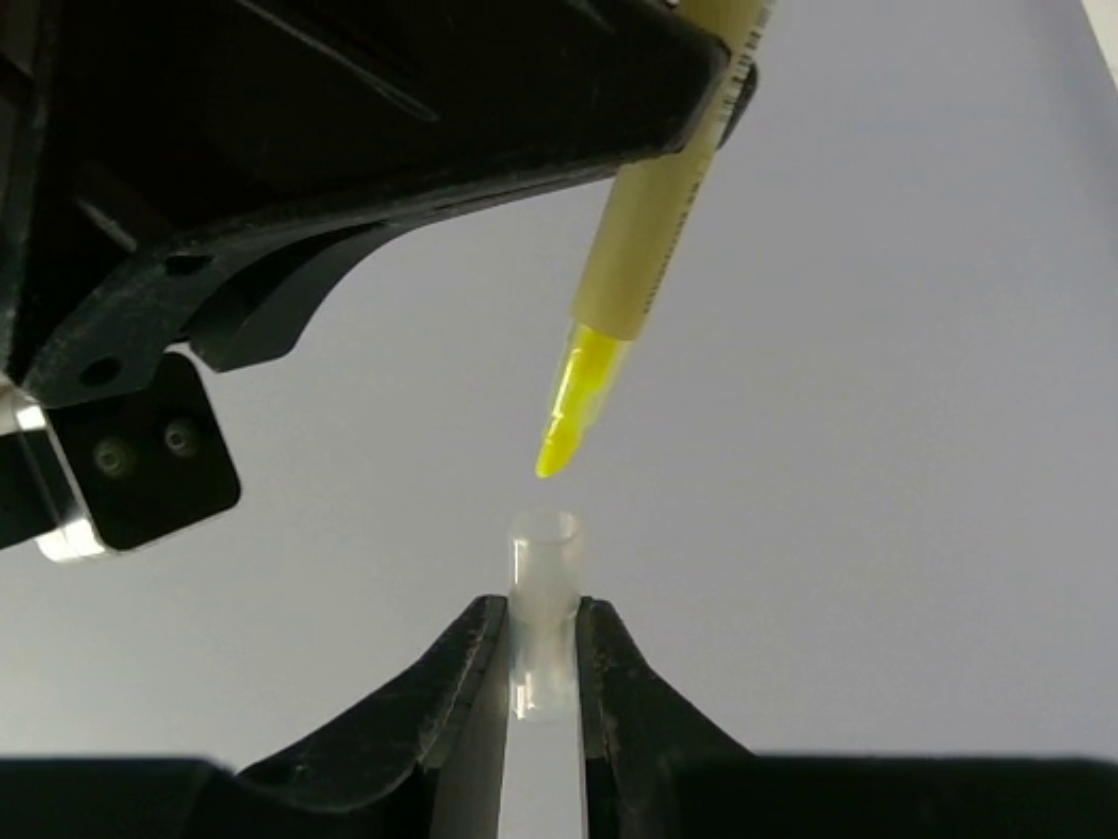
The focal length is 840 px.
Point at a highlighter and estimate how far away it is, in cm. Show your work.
Position in the image: (633, 280)
Opposite edges: (602, 219), (676, 245)
Size in the image = √((676 - 602)² + (245 - 219)²) = 78 px
Actual size ≈ 1.1 cm
Depth = focal length × actual size / size in the image = 840 × 1.1 / 78 = 11.8 cm
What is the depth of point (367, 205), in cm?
11.5
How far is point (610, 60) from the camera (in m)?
0.097
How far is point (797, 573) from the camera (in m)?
0.612
